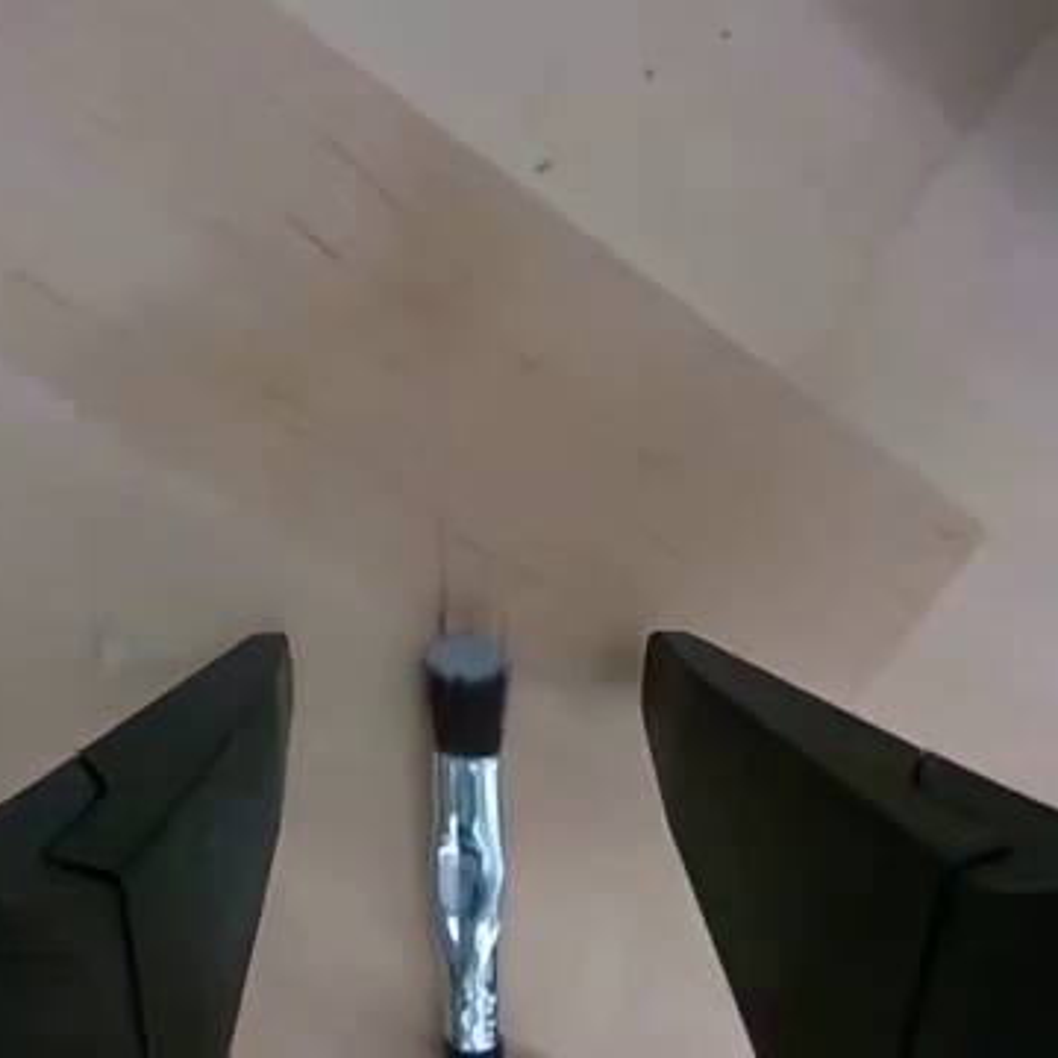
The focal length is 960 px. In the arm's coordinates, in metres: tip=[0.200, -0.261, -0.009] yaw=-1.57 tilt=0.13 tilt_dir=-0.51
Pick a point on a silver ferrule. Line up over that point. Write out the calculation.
Silver ferrule: at (471, 853)
Spot straight below the gripper: (484, 666)
Gap right in the image ≈ -0.001 m
Gap up in the image ≈ -0.025 m
Image right, in the arm's axes = (cos(yaw), sin(yaw)) = (cos(-1.57), sin(-1.57)) = (0.001, -1.000)
Image up, in the arm's axes = (-sin(yaw), cos(yaw)) = (1.000, 0.001)
Move = gap right × image right + gap up × image up = -0.001 × (0.001, -1.000) + (-0.025) × (1.000, 0.001) = (-0.025, 0.001) m
Target = tip + move = (0.200, -0.261) + (-0.025, 0.001) = (0.175, -0.260) m
Length of the move = √((-0.025)² + 0.001²) = 0.025 m
Lined up before moving (within 0.02 m)? 0.025 ≥ 0.02, so no
